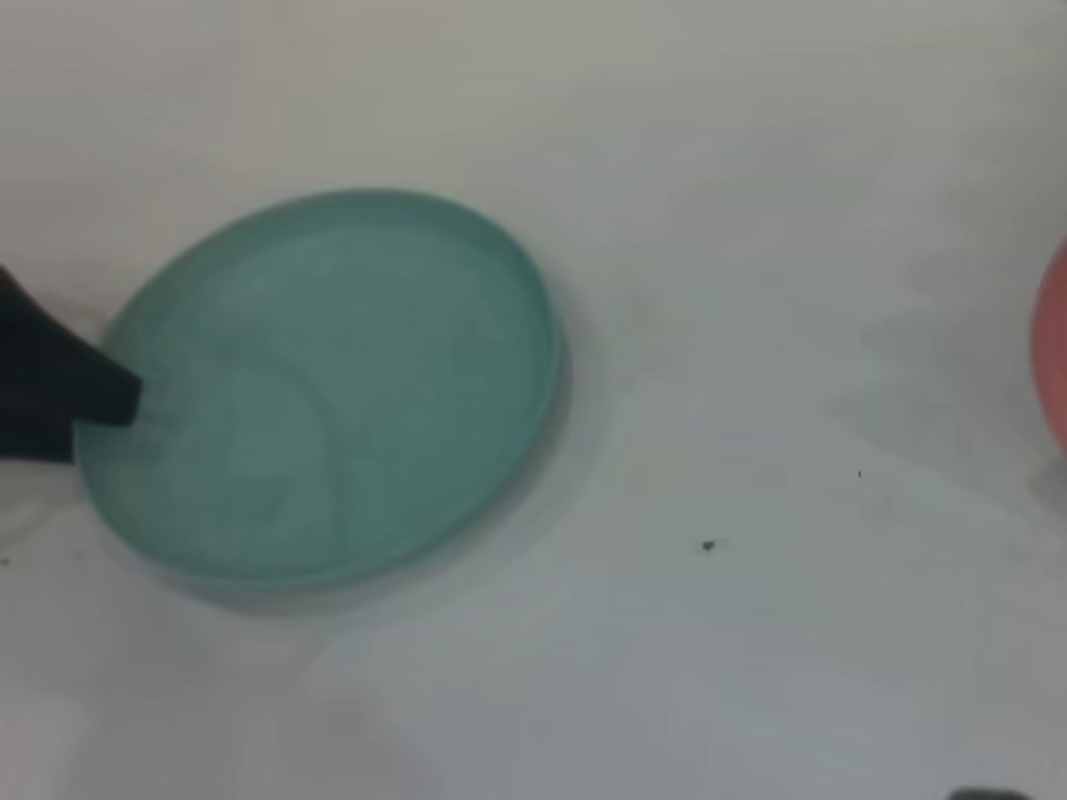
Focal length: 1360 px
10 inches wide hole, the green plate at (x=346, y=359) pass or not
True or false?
True.
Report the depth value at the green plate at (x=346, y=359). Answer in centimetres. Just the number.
59.9
